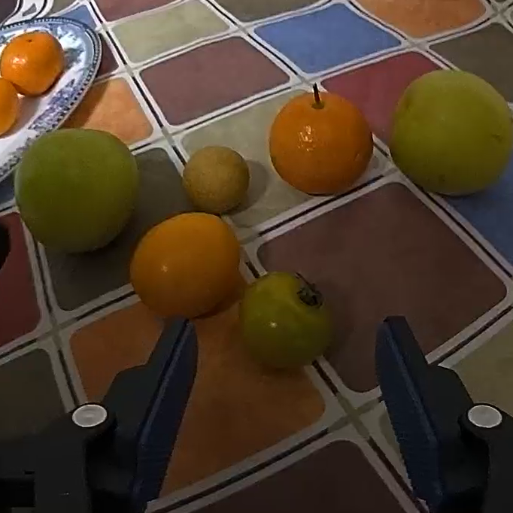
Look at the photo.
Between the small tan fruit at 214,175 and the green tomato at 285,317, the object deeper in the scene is the small tan fruit.
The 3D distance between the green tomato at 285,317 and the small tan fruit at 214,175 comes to 6.7 cm.
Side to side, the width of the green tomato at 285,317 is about 2.6 cm.
